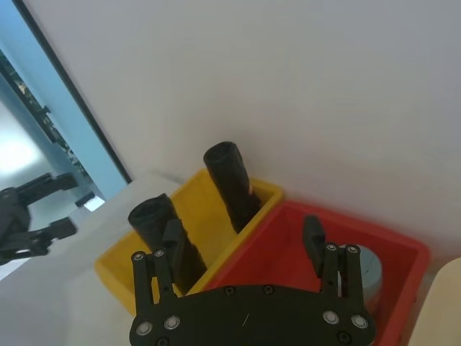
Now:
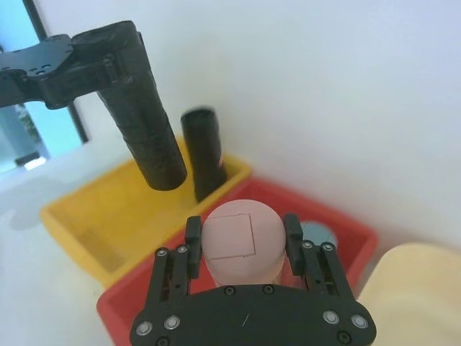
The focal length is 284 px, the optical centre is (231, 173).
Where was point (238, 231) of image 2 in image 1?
hidden
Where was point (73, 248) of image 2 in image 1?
[127, 297]
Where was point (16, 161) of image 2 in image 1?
[76, 203]
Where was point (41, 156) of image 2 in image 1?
[96, 195]
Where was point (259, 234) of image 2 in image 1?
hidden
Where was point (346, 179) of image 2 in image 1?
[383, 191]
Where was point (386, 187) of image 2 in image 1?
[430, 194]
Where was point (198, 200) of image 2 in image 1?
[236, 230]
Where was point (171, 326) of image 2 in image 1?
on the gripper
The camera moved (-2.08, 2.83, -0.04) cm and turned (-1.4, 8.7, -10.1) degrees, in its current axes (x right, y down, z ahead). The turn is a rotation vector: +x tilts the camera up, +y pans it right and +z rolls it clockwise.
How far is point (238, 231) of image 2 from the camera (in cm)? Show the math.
Match in image 1: hidden, so can't triangulate
Depth: about 16.2 cm
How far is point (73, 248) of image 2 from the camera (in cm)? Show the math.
Match in image 1: (127, 297)
Lens distortion: small
Corrected for the turn = (127, 297) rotated by (1.4, -8.7, 10.1) degrees = (55, 273)
Disparity in y = 273 - 248 = 25 px
Pixels from centre = 273 - 173 = 100 px
Depth = (focal length * move down - pixels from centre * move ahead) / disparity = (284 * 2.83 - 100 * (-0.04)) / 25 = (803.72 - (-4)) / 25 = 807.72 / 25 = 32.3 cm
